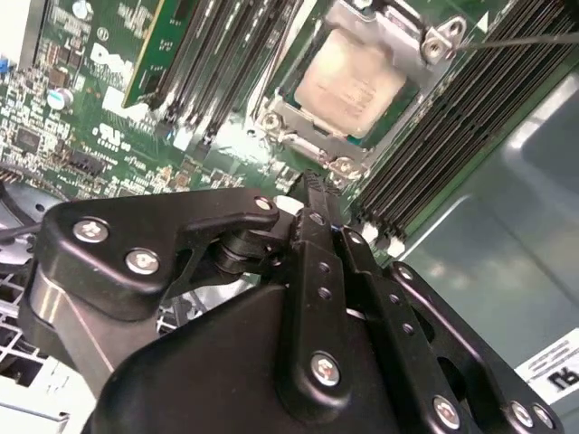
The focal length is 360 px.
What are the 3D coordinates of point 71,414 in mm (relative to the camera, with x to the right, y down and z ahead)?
(-116, 107, 190)

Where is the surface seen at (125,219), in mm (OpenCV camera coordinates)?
(-35, 1, 77)

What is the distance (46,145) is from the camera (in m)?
0.194

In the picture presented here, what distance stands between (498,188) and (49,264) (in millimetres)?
197

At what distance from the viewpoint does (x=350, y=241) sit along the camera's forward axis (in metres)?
0.127

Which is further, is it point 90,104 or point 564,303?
point 90,104

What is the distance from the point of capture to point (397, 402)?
6.9 centimetres

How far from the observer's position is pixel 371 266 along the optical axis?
0.115 meters

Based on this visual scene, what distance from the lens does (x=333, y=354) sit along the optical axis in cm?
6.6

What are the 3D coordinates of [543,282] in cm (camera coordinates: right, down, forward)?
(10.3, 2.7, 14.4)

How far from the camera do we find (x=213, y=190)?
0.108 metres

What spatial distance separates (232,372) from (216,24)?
0.153m

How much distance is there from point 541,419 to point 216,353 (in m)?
0.076

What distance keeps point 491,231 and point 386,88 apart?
88mm

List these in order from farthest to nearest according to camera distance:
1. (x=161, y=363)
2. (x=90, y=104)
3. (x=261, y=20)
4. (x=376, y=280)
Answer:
(x=90, y=104) > (x=261, y=20) > (x=376, y=280) > (x=161, y=363)

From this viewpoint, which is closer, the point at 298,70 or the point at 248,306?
the point at 248,306

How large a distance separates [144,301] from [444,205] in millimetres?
191

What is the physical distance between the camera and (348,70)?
16.7cm

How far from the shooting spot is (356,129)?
0.182 meters

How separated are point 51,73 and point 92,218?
14.2 centimetres

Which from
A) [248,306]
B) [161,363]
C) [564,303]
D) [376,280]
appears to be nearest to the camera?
[161,363]

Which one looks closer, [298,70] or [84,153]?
[298,70]

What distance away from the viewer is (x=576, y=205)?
14.6 cm
